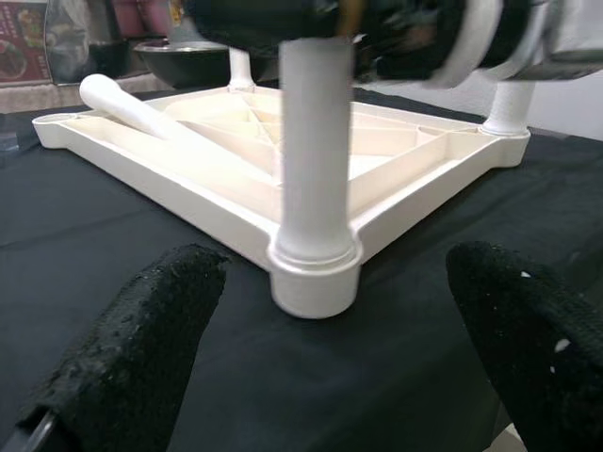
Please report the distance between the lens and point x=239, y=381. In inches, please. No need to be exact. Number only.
7
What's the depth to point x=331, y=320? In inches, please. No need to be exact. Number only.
9
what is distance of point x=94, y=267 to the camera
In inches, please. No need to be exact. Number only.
10
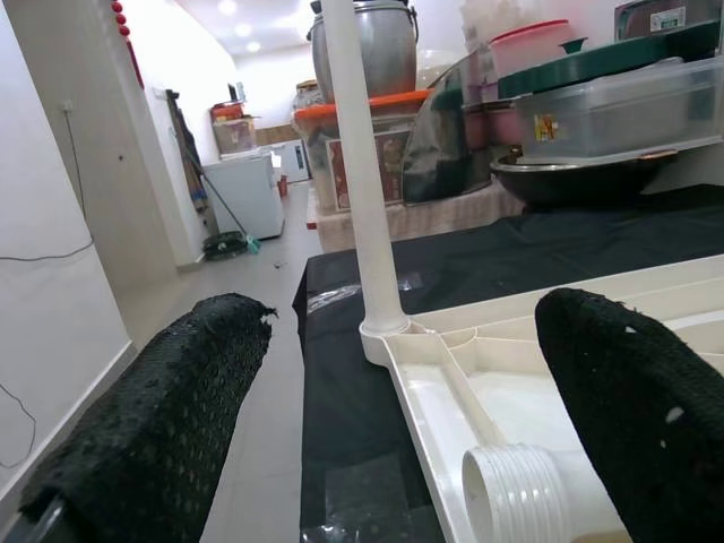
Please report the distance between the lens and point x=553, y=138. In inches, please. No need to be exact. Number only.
36
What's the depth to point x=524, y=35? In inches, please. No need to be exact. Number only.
45
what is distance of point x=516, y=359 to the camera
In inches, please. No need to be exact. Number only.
16
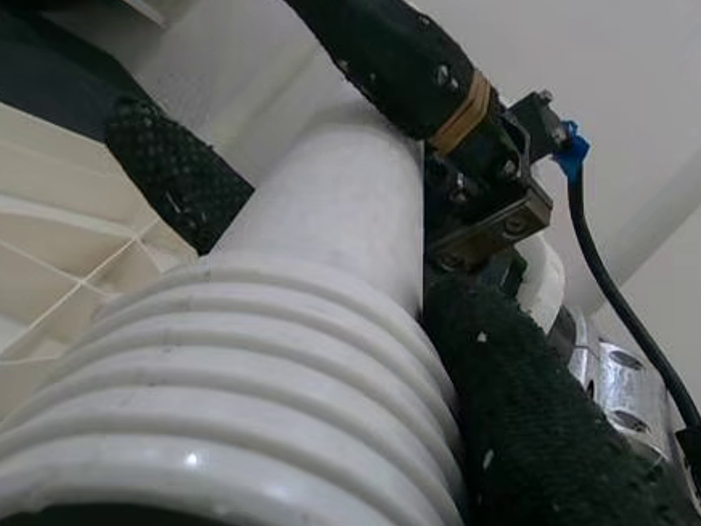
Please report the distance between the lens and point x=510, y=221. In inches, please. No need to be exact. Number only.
6
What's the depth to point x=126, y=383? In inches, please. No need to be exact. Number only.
3
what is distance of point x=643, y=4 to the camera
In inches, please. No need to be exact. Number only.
26
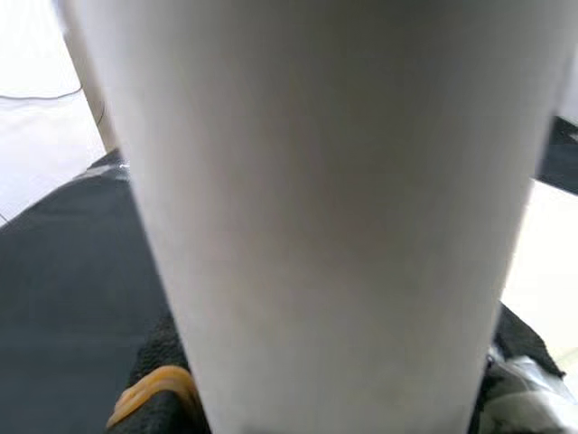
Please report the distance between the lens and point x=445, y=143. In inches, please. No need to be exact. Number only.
2
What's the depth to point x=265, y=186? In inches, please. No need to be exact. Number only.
2
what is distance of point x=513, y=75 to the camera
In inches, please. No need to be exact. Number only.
2
